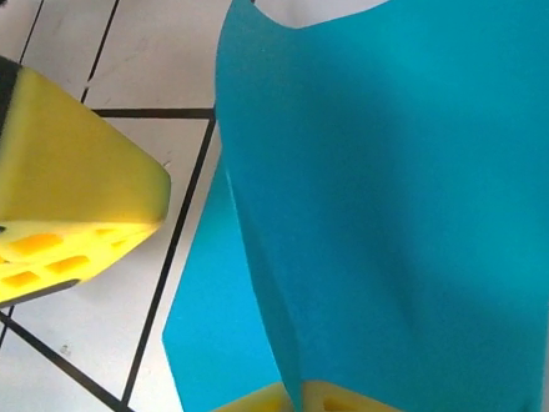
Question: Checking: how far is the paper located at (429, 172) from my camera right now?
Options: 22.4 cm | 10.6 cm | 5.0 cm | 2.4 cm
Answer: 10.6 cm

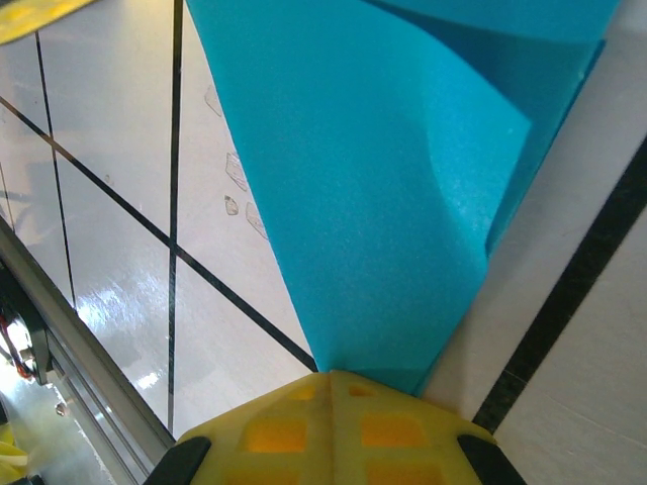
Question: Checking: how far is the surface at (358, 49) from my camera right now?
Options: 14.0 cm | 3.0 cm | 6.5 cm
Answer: 6.5 cm

